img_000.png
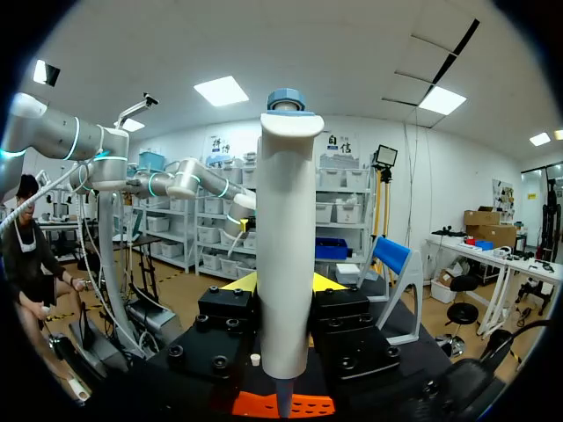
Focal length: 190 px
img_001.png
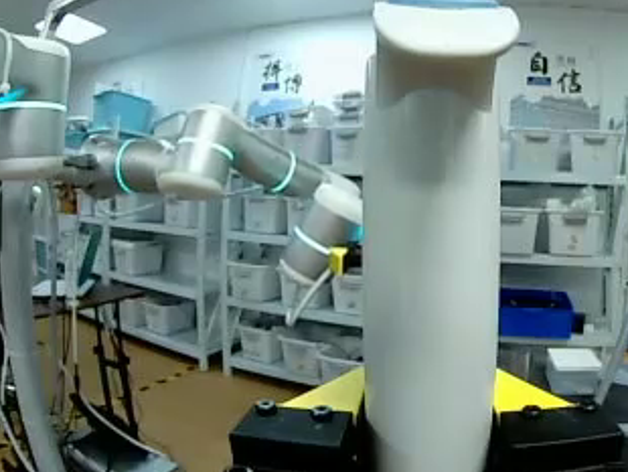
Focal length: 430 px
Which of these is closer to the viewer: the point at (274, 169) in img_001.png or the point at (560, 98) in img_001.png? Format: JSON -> {"estimate": "point at (274, 169) in img_001.png"}
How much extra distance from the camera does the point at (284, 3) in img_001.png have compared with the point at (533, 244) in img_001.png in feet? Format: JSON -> {"estimate_ft": 3.0}
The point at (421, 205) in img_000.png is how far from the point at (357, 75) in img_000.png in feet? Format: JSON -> {"estimate_ft": 7.0}
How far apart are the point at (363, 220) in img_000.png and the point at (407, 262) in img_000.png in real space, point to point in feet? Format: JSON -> {"estimate_ft": 7.5}
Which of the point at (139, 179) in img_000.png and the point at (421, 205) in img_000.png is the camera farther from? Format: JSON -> {"estimate": "point at (421, 205) in img_000.png"}
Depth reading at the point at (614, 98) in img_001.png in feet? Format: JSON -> {"estimate_ft": 6.9}
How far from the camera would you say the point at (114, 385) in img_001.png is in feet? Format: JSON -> {"estimate_ft": 7.8}
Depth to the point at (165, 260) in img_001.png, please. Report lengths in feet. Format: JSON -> {"estimate_ft": 12.1}
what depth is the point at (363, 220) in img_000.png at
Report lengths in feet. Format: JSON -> {"estimate_ft": 8.1}
